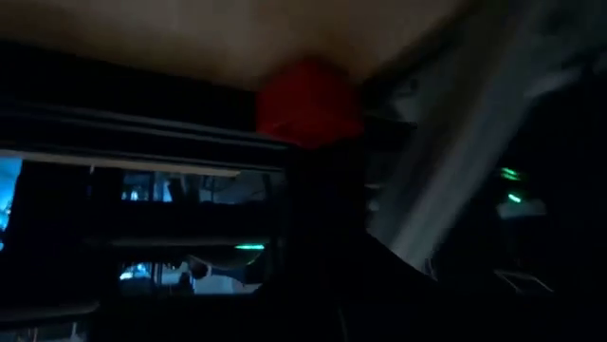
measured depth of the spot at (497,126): 3.5 in
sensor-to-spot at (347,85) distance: 5.0 in
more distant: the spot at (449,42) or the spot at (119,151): The spot at (119,151)
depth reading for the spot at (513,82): 3.3 in
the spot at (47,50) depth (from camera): 4.3 in
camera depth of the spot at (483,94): 3.3 in
